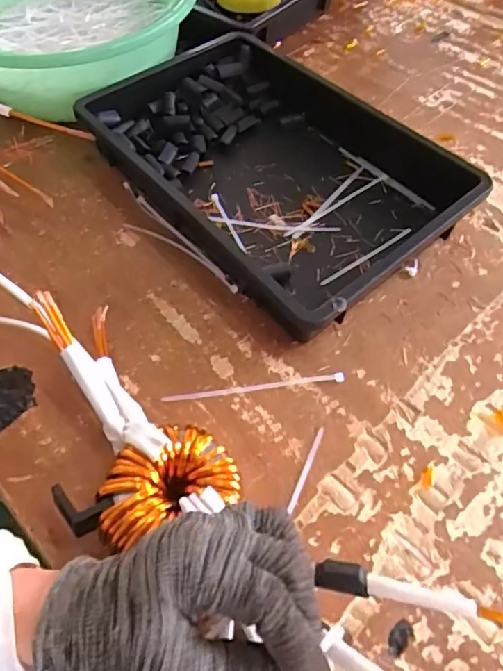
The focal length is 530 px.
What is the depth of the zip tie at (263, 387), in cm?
42.8
